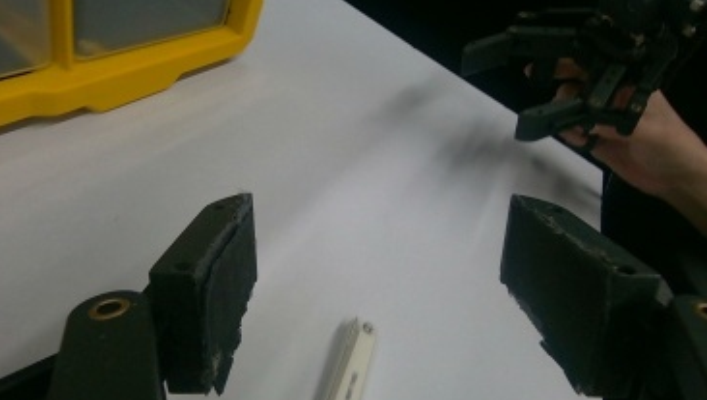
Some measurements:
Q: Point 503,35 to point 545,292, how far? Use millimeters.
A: It's about 286 mm.
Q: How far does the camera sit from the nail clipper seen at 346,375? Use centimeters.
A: I'd estimate 17.6 cm.
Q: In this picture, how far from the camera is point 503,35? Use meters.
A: Somewhere near 0.321 m.
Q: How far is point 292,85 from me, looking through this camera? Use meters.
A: Its depth is about 0.322 m.
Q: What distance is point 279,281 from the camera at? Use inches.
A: Roughly 8.1 in.
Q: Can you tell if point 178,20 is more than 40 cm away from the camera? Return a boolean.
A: False
